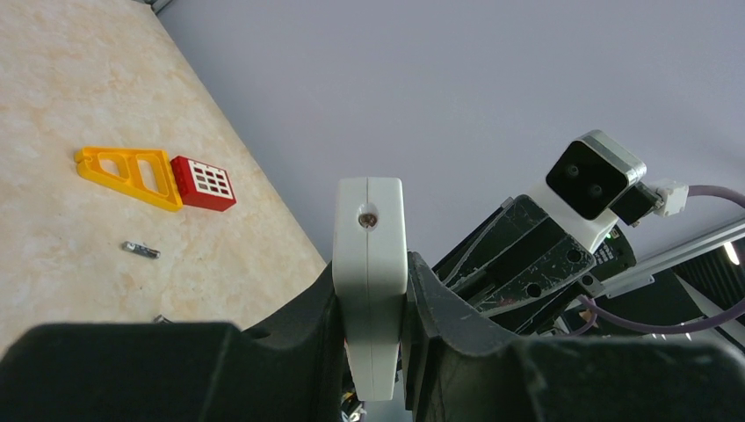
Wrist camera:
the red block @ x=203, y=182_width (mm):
94
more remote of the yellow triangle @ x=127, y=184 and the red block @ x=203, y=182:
red block
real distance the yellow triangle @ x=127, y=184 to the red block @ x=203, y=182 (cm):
11.3
